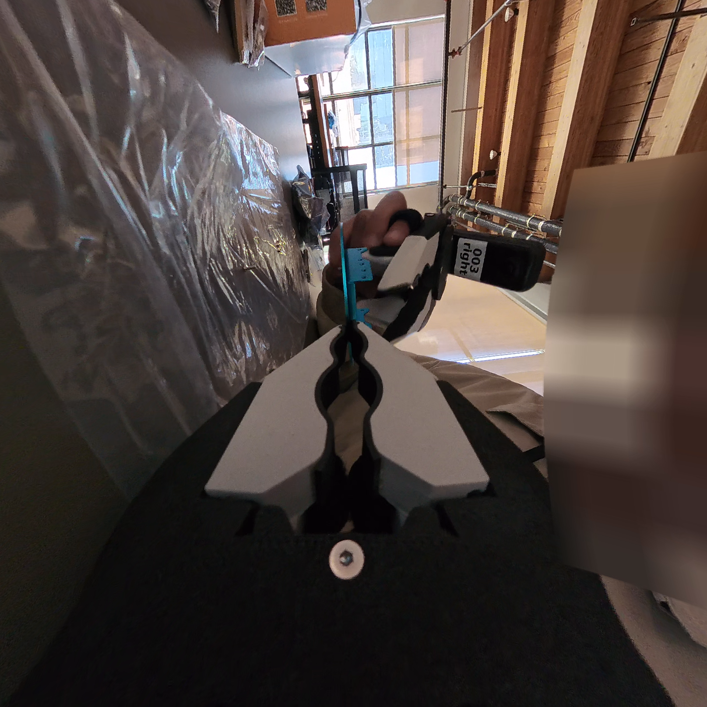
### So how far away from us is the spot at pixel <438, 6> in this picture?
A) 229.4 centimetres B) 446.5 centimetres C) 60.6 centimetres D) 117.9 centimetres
B

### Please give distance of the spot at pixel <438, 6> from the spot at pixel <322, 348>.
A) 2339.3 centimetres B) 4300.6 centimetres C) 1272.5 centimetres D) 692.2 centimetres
D

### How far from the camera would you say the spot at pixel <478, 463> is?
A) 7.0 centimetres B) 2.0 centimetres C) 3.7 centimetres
A

